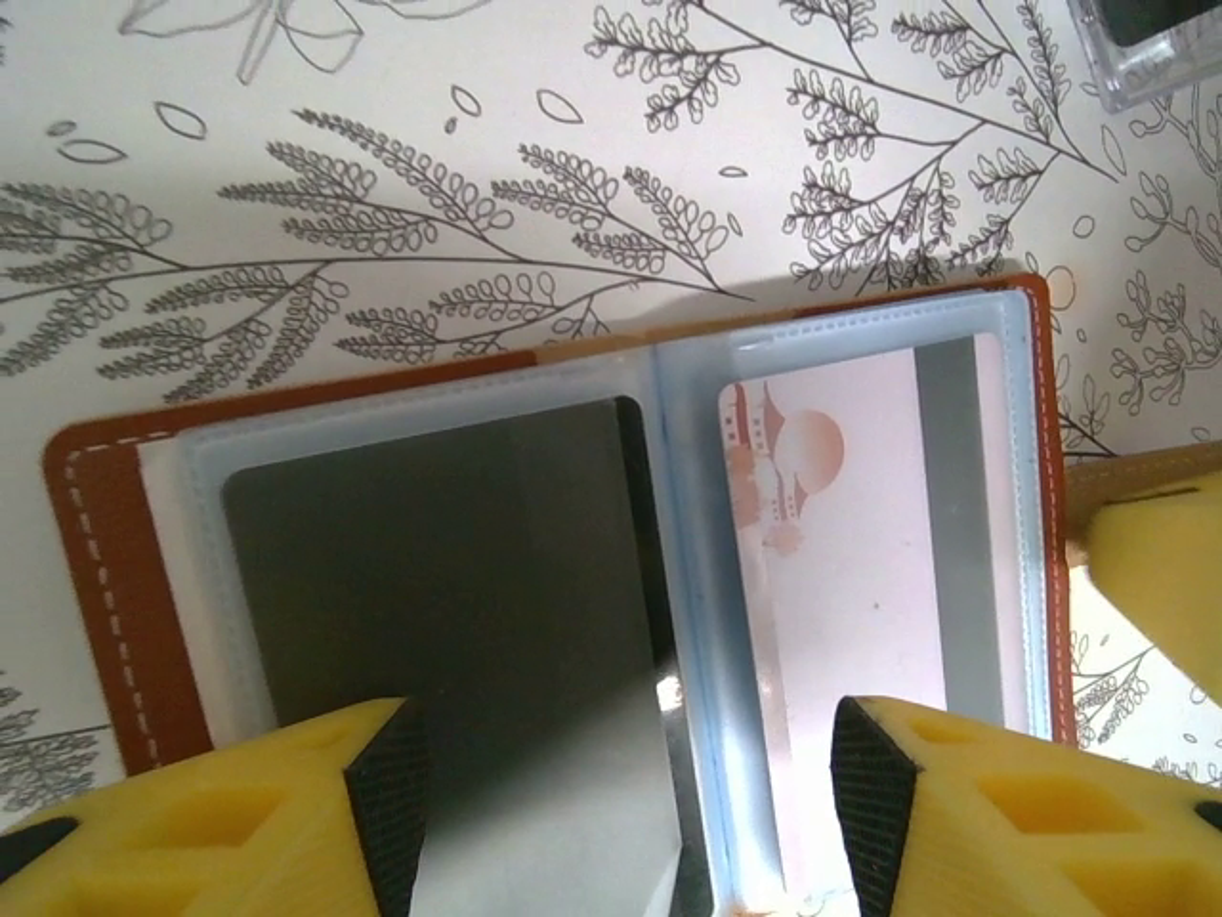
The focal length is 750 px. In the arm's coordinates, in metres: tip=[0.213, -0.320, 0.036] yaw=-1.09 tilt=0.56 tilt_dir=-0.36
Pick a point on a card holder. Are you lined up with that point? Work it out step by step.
Card holder: at (652, 396)
Going straight down, the gripper lands at: (592, 694)
Gap right in the image ~ 0.010 m
Gap up in the image ~ 0.042 m
Image right, in the arm's axes = (cos(yaw), sin(yaw)) = (cos(-1.09), sin(-1.09)) = (0.462, -0.887)
Image up, in the arm's axes = (-sin(yaw), cos(yaw)) = (0.887, 0.462)
Move = gap right * image right + gap up * image up = 0.010 * (0.462, -0.887) + 0.042 * (0.887, 0.462) = (0.042, 0.011) m
Goal = tip + move = (0.213, -0.320) + (0.042, 0.011) = (0.255, -0.309) m
Distance to move = sqrt(0.042**2 + 0.011**2) = 0.043 m
Lined up (within 0.02 m)? 0.043 >= 0.02, so no
